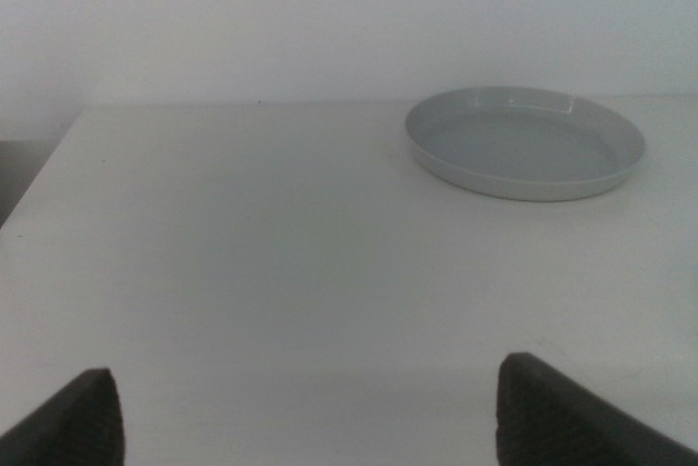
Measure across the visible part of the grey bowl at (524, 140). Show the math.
Actual size ≈ 18.3 cm
Edges: (406, 127), (637, 160)
Size in pixels = √((637 - 406)² + (160 - 127)²) = 233 px
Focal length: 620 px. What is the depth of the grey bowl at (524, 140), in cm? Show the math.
Depth = focal length · actual size / size in pixels = 620 · 18.3 / 233 = 48.7 cm
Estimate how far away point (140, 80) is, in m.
0.611
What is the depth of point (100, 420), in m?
0.105
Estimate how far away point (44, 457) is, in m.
0.086
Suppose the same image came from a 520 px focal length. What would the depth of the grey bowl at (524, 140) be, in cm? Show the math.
Depth = focal length · actual size / size in pixels = 520 · 18.3 / 233 = 40.8 cm
